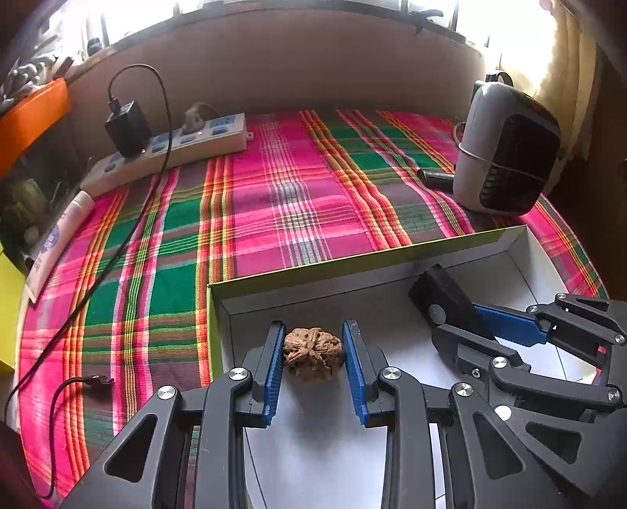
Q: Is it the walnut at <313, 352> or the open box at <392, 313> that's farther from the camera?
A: the open box
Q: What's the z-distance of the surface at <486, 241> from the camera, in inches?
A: roughly 5.7 in
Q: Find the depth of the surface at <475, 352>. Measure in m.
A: roughly 0.093 m
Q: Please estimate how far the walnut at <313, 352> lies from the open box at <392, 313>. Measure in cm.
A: roughly 6.4 cm
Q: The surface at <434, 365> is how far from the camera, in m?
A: roughly 0.120 m
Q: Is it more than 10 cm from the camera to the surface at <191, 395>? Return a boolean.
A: false
